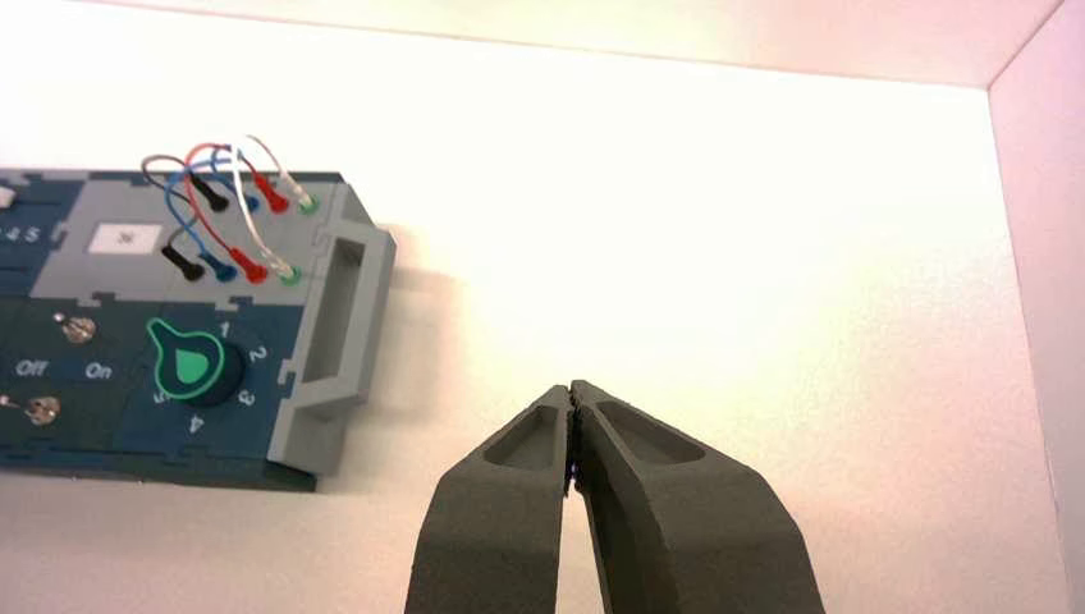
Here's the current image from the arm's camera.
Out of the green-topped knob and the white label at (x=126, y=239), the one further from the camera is the white label.
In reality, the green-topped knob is five centimetres wide.
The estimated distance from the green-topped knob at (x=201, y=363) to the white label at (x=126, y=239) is fourteen centimetres.
